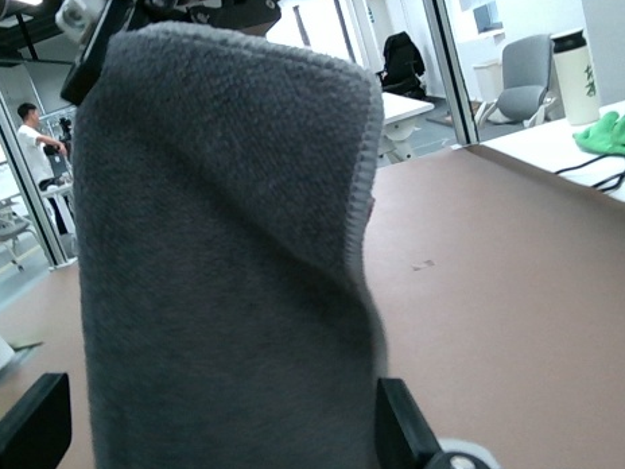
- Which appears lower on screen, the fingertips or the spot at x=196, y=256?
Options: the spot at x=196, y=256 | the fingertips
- the fingertips
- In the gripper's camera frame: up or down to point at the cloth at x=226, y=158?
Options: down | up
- up
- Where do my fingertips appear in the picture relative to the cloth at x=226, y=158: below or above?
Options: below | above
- below
